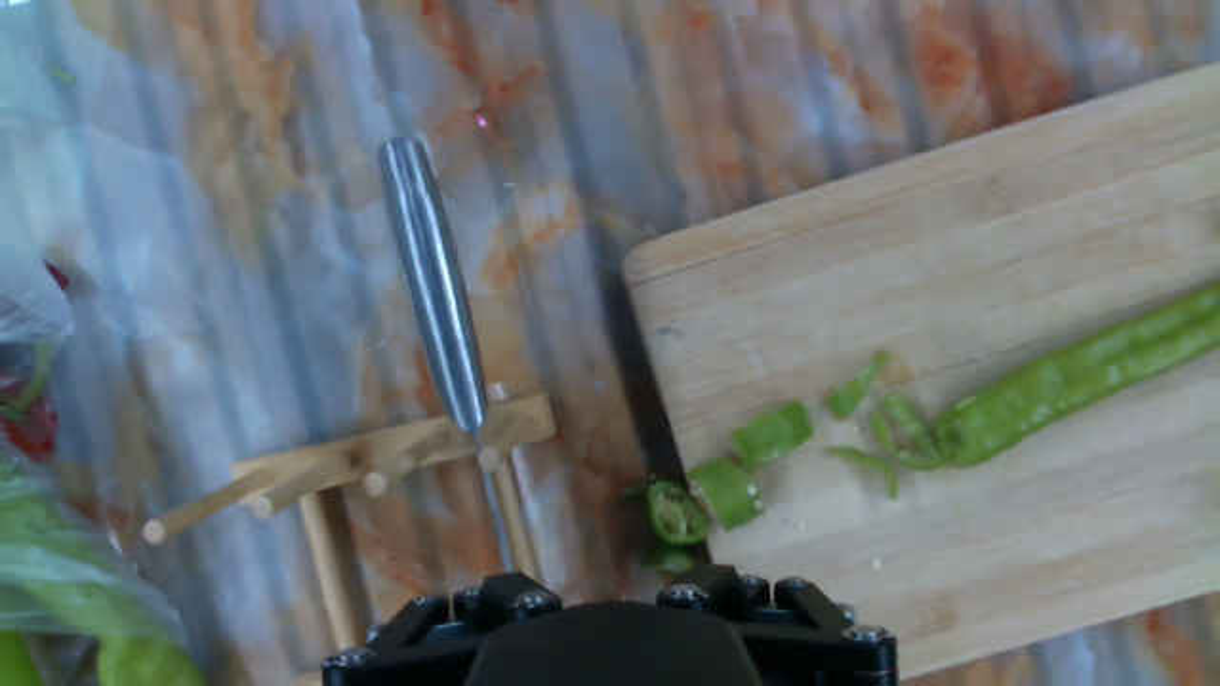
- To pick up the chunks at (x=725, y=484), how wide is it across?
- I'd put it at 2.4cm.
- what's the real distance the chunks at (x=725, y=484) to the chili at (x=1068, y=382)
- Straight line: 15.5cm.
